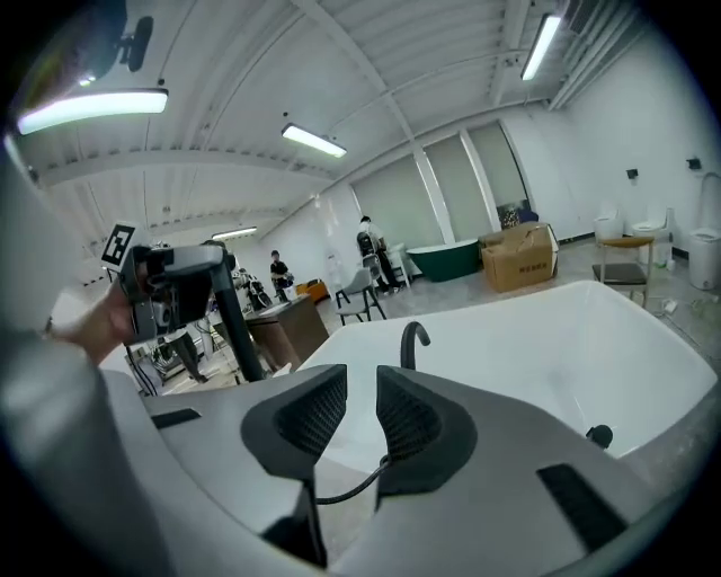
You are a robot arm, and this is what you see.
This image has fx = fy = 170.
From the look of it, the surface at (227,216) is 3.33 metres from the camera.
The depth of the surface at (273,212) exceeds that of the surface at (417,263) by 1.41 metres.
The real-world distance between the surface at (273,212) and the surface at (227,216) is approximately 1.38 metres.
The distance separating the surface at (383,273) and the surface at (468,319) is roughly 2.57 metres.
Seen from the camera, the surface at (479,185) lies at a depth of 2.66 metres.
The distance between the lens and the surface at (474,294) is 2.03 metres.
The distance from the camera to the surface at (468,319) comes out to 0.76 metres.
